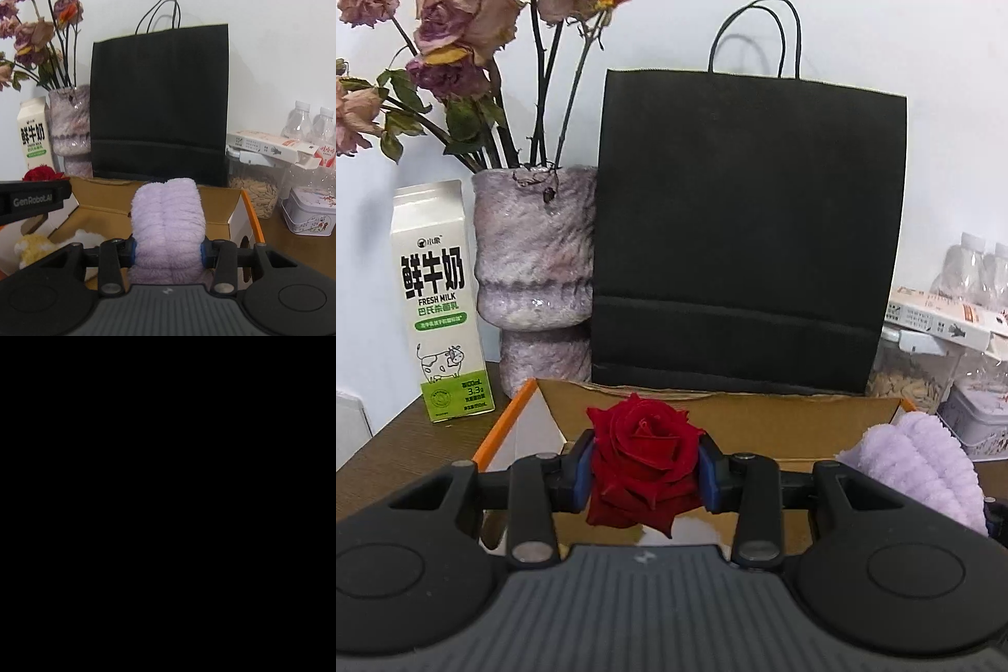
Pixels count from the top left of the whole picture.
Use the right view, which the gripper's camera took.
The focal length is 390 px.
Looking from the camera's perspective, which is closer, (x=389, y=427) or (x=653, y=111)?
(x=653, y=111)

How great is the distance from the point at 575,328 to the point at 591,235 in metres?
0.087

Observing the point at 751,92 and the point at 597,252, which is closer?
the point at 751,92

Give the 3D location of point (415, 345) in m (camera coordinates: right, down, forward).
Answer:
(-0.235, 0.007, 0.298)

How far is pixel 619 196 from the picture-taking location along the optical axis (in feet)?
0.962

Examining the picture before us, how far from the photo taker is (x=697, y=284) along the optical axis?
310 mm

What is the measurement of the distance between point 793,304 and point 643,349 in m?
0.133

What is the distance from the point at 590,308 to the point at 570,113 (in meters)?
0.221

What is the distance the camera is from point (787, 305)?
0.303 metres

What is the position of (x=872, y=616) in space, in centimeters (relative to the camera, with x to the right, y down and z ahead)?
(3.0, 4.0, 3.9)

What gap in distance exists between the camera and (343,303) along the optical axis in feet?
1.644

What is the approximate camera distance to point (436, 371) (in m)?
0.315

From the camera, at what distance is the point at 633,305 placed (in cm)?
32.3

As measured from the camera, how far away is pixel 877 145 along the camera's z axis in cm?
23.9

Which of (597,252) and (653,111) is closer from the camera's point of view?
(653,111)

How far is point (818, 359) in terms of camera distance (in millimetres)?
313

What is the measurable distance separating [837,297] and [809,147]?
12.1cm

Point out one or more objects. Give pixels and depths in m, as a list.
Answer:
- wooden table [389,455]: 0.274 m
- black paper bag [746,232]: 0.290 m
- milk carton [441,300]: 0.299 m
- cardboard box [752,419]: 0.303 m
